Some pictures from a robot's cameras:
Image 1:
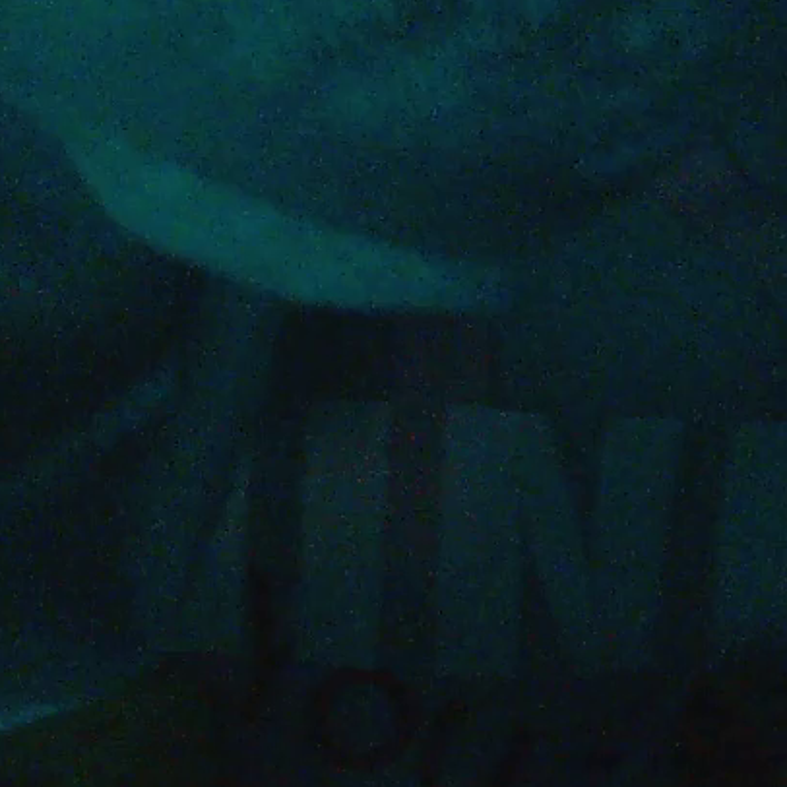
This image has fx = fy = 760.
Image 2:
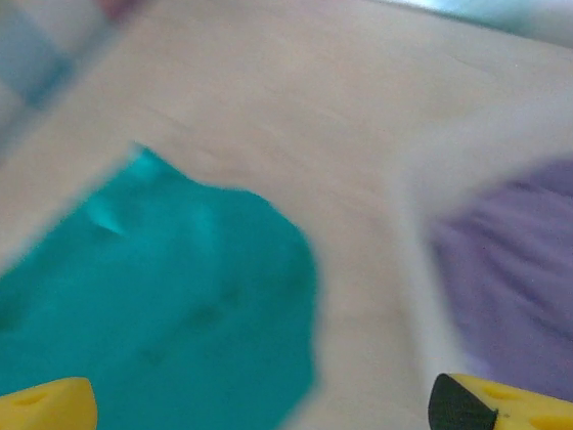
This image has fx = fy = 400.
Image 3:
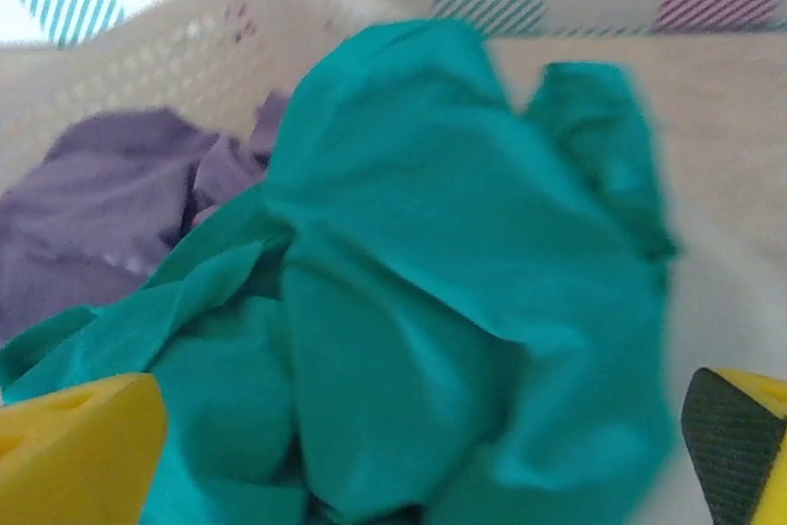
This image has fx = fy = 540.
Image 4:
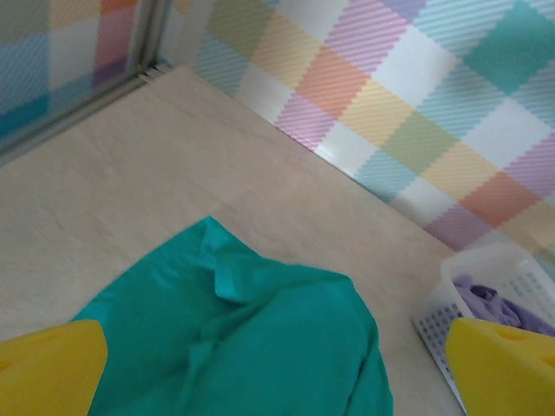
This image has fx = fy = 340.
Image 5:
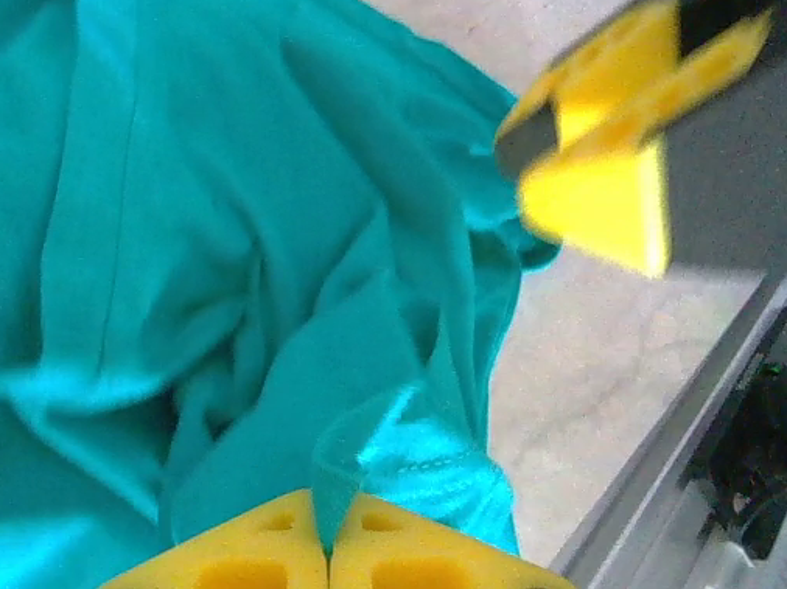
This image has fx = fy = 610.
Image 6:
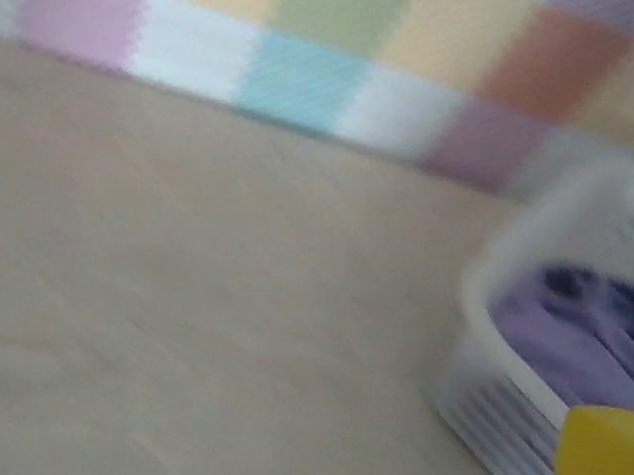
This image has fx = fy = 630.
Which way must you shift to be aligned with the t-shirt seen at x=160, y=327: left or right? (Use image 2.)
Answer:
left
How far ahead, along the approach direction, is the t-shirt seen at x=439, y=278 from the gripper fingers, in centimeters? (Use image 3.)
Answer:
8.4
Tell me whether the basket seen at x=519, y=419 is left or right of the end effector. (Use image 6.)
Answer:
right
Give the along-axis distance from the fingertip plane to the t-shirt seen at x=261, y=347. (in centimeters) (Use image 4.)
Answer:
14.5
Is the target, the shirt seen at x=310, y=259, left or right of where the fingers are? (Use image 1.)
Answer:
left
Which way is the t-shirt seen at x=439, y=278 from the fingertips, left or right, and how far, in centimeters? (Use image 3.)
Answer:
0.6 right
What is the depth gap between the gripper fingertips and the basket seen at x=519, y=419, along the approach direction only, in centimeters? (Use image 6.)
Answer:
17.2
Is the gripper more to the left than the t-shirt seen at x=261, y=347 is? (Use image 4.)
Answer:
No.
